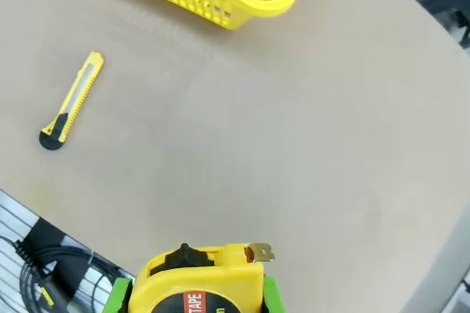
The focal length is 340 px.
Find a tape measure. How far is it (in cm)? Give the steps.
Pixel: (196, 298)
Opposite edges: (128, 305), (261, 304)
Size in pixels = √((261 − 128)² + (305 − 304)²) = 133 px
True size ≈ 5.0 cm
Distance from the camera = focal length × true size / size in pixels = 340 × 5.0 / 133 = 12.8 cm
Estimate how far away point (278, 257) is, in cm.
46.3
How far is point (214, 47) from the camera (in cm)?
41.7
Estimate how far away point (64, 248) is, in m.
0.602
